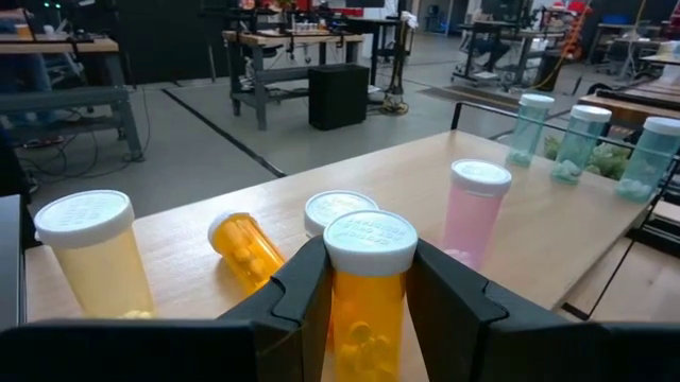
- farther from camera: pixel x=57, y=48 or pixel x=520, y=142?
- Pixel x=57, y=48 is the more distant one.
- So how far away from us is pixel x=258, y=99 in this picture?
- Around 310.0 centimetres.
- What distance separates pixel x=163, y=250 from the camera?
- Estimated at 18.8 centimetres.
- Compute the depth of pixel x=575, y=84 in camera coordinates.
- Estimated at 456.7 centimetres.
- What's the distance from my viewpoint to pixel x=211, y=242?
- That's 17.7 centimetres.
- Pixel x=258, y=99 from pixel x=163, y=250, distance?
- I'd say 311.3 centimetres.
